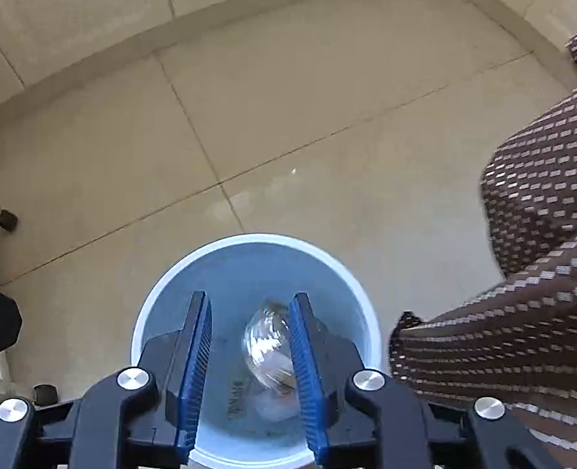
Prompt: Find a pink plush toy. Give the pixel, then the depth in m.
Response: This photo doesn't show any pink plush toy.

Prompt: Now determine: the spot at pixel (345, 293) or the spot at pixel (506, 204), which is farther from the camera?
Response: the spot at pixel (345, 293)

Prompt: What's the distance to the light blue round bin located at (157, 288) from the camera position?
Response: around 0.40 m

